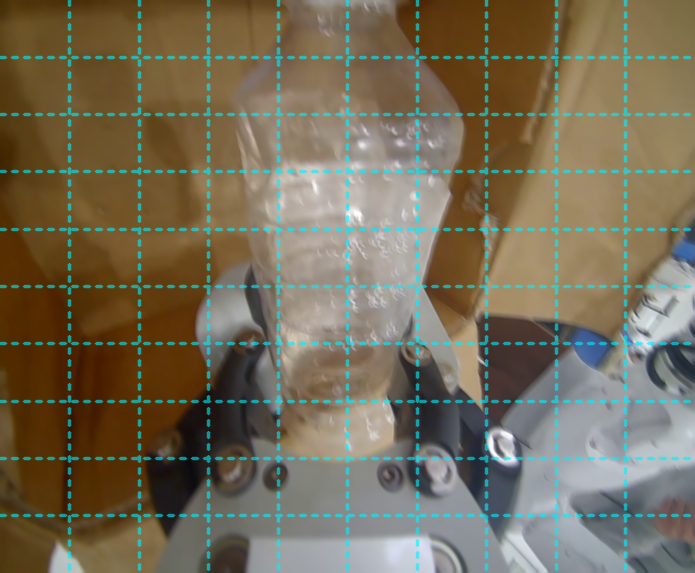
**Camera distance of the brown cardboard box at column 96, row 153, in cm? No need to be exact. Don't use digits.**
Sixteen centimetres

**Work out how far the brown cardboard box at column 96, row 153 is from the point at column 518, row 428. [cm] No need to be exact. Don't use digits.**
Eighty-five centimetres

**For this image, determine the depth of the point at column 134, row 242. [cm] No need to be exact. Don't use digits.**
Twenty centimetres

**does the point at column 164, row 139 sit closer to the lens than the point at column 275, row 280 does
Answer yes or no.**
No

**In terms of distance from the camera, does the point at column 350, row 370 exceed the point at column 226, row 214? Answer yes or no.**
No

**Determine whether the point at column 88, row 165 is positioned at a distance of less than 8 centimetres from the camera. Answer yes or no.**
No

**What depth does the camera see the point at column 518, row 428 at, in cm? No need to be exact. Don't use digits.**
Sixty-three centimetres

